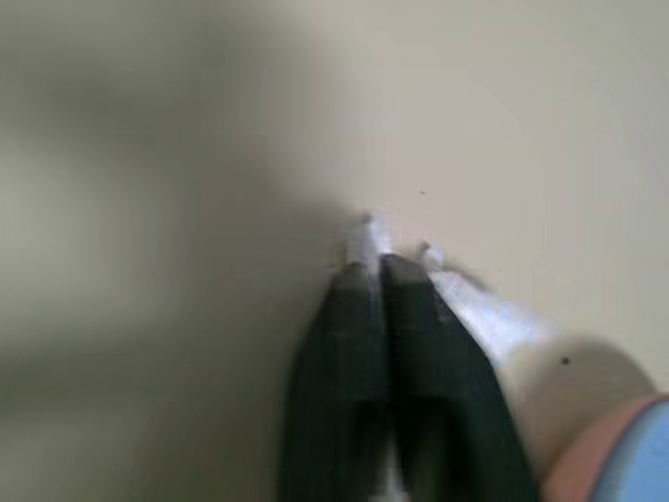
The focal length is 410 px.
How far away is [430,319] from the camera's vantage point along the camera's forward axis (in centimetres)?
6.9

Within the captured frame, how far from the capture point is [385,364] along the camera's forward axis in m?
0.067

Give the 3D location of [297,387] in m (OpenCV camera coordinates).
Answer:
(-0.005, 0.021, 0.063)

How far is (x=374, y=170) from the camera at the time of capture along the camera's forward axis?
11.8 centimetres

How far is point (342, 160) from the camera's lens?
114 millimetres

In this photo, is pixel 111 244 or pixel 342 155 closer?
pixel 111 244

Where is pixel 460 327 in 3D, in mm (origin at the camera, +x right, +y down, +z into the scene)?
(22, 13, 69)

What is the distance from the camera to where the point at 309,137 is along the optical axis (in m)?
0.110

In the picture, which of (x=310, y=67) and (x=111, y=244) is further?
(x=310, y=67)

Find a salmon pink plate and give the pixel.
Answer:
(601, 456)

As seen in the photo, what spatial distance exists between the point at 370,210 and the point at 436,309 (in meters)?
0.048

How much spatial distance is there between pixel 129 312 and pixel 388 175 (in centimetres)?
7.7

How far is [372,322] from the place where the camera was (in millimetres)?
70

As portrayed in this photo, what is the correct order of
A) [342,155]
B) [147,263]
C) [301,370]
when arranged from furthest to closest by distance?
1. [342,155]
2. [147,263]
3. [301,370]

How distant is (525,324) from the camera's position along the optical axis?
124 millimetres

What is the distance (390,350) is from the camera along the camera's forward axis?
0.070 metres

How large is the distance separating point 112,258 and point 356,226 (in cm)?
5.8

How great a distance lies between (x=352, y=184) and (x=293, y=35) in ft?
0.146
